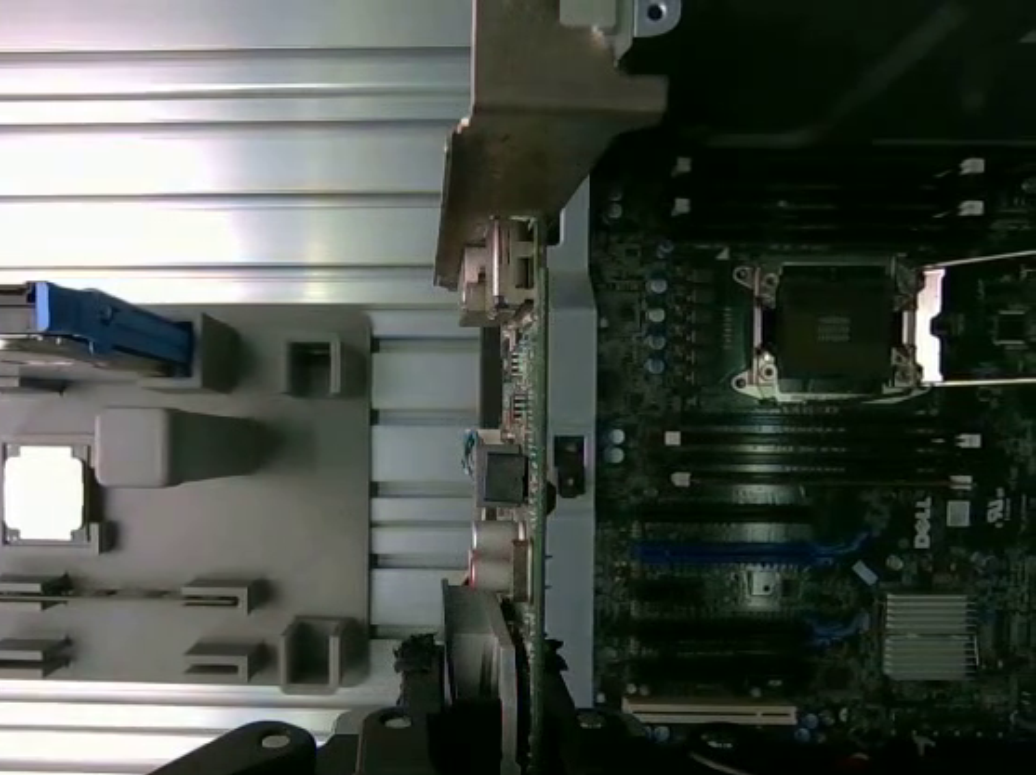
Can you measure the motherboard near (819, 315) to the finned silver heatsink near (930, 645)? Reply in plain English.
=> Around 7.1 inches.
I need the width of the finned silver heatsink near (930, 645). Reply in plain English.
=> 1.7 inches, roughly.
